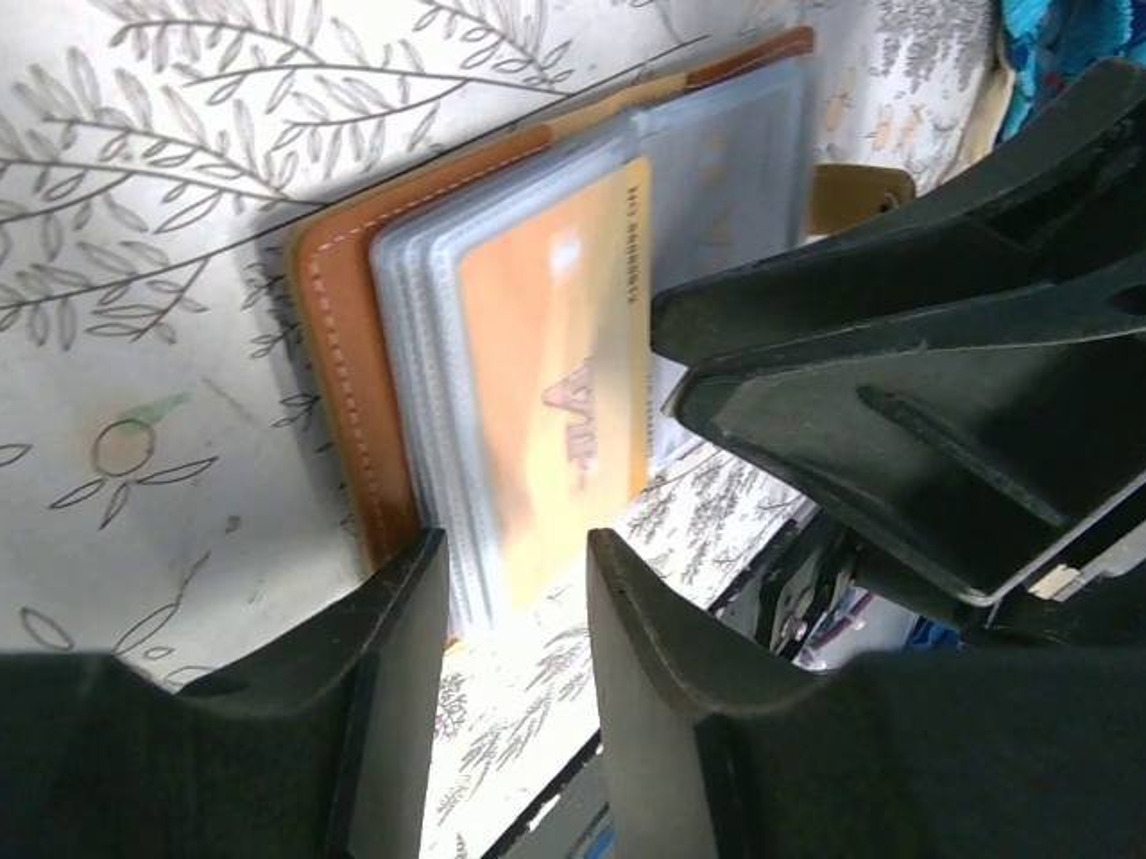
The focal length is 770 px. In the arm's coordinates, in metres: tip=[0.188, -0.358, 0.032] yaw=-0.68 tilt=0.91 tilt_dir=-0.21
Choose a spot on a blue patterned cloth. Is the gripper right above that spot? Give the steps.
Blue patterned cloth: at (1055, 34)
Going straight down, the gripper lands at: (499, 524)
Gap right in the image ≈ 0.359 m
Gap up in the image ≈ 0.084 m
Image right, in the arm's axes = (cos(yaw), sin(yaw)) = (cos(-0.68), sin(-0.68)) = (0.778, -0.629)
Image up, in the arm's axes = (-sin(yaw), cos(yaw)) = (0.629, 0.778)
Move = gap right · image right + gap up · image up = 0.359 · (0.778, -0.629) + 0.084 · (0.629, 0.778) = (0.332, -0.160) m
New position = tip + move = (0.188, -0.358) + (0.332, -0.160) = (0.520, -0.518) m
Distance to move = √(0.332² + (-0.160)²) = 0.369 m
Lined up (within 0.02 m)? 0.369 ≥ 0.02, so no
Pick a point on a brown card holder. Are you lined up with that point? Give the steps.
Brown card holder: at (856, 188)
Going straight down, the gripper lands at: (499, 524)
Gap right in the image ≈ 0.136 m
Gap up in the image ≈ 0.047 m
Image right, in the arm's axes = (cos(yaw), sin(yaw)) = (cos(-0.68), sin(-0.68)) = (0.778, -0.629)
Image up, in the arm's axes = (-sin(yaw), cos(yaw)) = (0.629, 0.778)
Move = gap right · image right + gap up · image up = 0.136 · (0.778, -0.629) + 0.047 · (0.629, 0.778) = (0.135, -0.049) m
New position = tip + move = (0.188, -0.358) + (0.135, -0.049) = (0.323, -0.407) m
Distance to move = √(0.135² + (-0.049)²) = 0.144 m
Lined up (within 0.02 m)? 0.144 ≥ 0.02, so no
